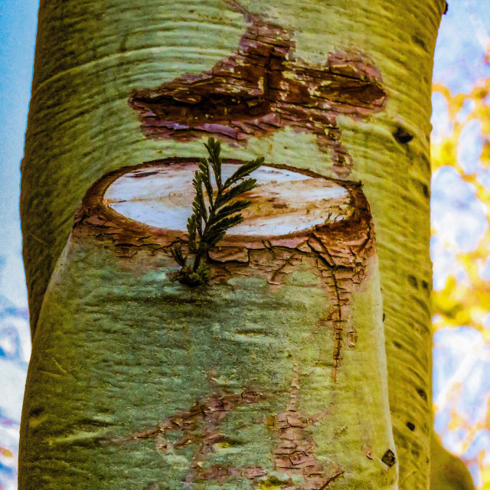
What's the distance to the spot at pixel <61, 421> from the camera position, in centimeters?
I'd say 38.4 centimeters.

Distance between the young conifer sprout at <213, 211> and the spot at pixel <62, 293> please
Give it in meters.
Just about 0.083 meters.

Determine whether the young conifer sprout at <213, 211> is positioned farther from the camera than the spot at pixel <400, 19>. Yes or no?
no

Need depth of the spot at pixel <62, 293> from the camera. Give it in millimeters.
About 398 millimeters from the camera.

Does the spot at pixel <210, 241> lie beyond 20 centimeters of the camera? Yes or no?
yes

